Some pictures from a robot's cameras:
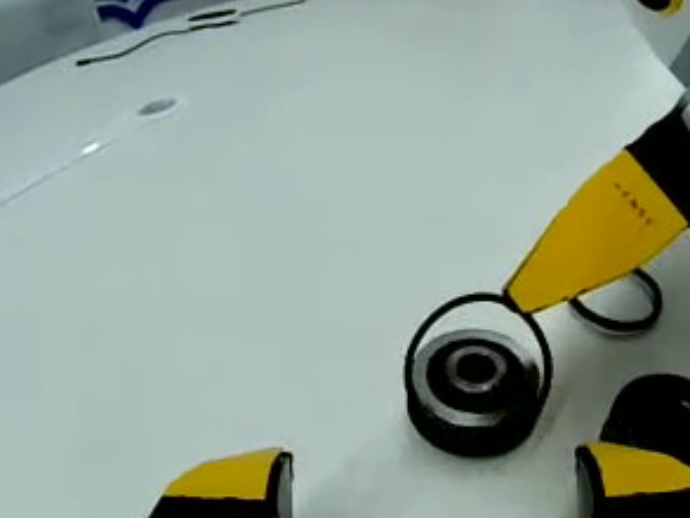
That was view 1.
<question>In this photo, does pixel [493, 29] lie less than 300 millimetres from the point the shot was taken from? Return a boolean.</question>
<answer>false</answer>
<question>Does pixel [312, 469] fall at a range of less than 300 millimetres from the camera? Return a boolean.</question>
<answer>true</answer>
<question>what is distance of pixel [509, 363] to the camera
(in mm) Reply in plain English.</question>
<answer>Looks like 153 millimetres.</answer>
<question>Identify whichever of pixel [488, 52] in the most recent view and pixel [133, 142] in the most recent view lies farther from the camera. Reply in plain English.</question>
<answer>Pixel [488, 52] in the most recent view is the farther one.</answer>
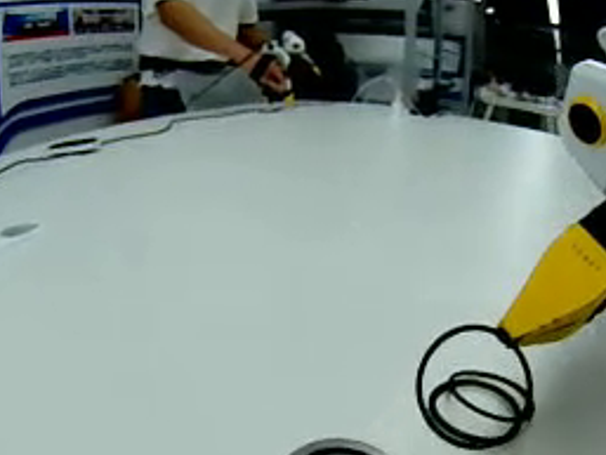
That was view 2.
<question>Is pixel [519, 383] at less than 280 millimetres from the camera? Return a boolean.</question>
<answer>true</answer>
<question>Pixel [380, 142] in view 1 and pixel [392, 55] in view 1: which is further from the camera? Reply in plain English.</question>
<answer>That would be pixel [392, 55] in view 1.</answer>
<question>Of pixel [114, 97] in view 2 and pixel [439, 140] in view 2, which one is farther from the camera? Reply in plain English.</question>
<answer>I think pixel [114, 97] in view 2.</answer>
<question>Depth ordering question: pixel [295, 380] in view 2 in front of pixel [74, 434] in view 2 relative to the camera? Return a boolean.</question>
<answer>false</answer>
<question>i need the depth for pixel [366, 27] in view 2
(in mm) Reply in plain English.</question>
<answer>2696 millimetres from the camera.</answer>
